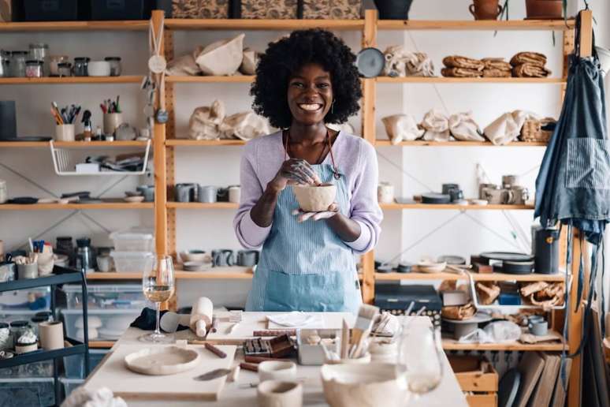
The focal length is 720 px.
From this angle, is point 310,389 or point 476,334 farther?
point 476,334

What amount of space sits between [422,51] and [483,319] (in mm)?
1466

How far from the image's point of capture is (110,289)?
12.4ft

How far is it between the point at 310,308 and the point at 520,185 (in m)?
1.96

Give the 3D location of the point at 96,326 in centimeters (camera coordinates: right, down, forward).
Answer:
(-110, 64, 376)

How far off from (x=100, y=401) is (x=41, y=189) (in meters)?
3.00

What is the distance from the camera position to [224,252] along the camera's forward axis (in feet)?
12.7

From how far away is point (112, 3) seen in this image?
3.67 m

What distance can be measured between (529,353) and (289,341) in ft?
8.20

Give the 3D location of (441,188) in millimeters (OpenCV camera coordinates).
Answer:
(754, -85, 3943)

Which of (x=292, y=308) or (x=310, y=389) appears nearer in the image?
(x=310, y=389)

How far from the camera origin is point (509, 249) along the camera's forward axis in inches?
157

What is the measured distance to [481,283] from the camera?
12.2 ft

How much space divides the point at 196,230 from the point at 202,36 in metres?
1.08

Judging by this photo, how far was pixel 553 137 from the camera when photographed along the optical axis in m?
3.46

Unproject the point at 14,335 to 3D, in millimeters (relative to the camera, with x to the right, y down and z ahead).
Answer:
(-1138, 517, 2803)

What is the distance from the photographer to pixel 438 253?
4.01 metres

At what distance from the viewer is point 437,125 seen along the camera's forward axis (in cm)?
360

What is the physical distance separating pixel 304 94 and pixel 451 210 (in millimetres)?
1965

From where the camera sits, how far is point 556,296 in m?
3.65

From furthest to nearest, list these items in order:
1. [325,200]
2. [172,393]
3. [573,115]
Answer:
[573,115] > [325,200] > [172,393]

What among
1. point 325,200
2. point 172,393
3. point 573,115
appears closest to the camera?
point 172,393

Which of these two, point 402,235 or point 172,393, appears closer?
point 172,393
